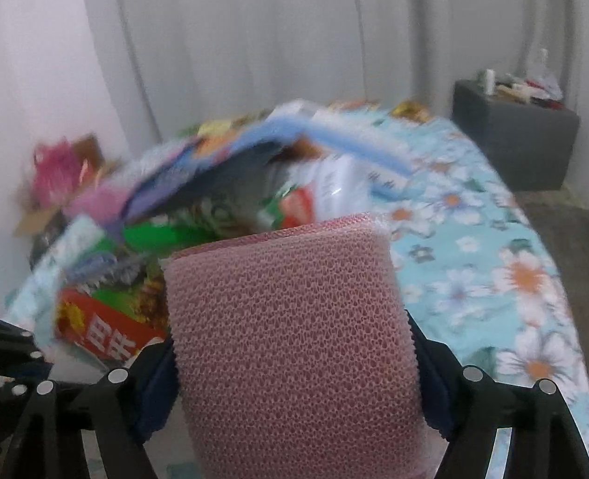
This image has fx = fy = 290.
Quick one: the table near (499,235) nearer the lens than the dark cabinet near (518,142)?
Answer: yes
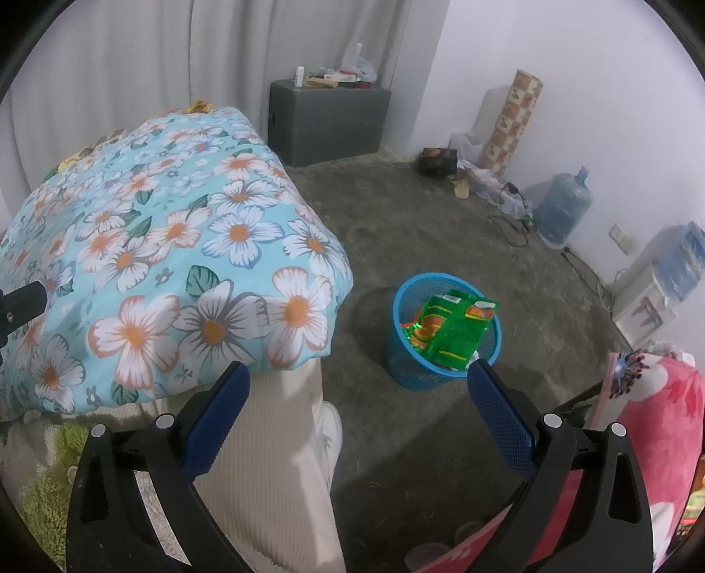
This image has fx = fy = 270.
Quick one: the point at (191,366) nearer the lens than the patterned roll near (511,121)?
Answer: yes
